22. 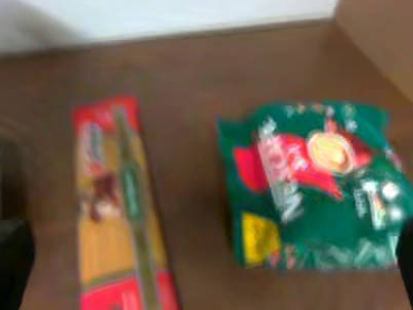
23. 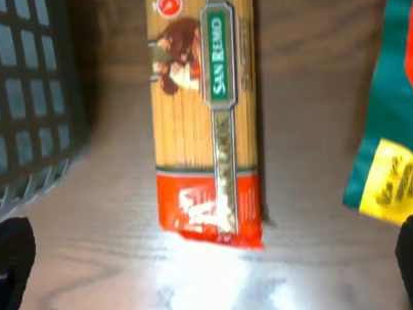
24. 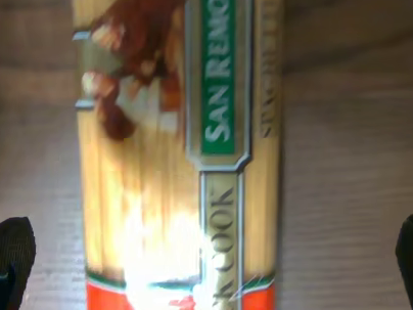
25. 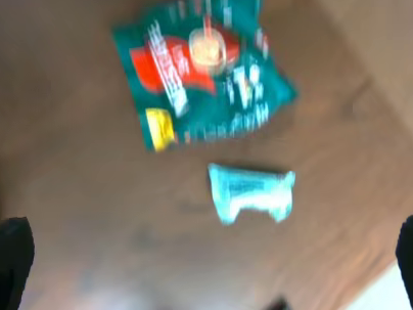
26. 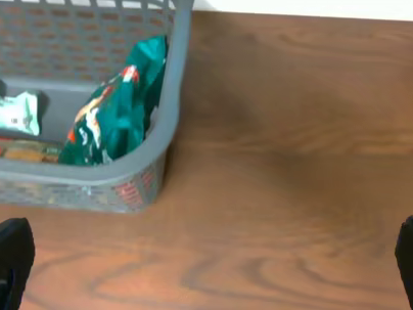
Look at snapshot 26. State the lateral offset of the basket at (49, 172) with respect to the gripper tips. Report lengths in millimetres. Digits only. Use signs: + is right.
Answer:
-148
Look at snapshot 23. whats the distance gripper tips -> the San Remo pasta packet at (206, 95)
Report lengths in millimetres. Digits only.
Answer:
173
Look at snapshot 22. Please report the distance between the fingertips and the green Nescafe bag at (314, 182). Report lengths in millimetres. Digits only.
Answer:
279
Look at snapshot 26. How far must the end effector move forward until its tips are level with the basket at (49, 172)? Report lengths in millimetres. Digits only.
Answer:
171
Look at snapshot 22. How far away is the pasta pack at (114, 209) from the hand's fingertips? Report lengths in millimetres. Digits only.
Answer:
295
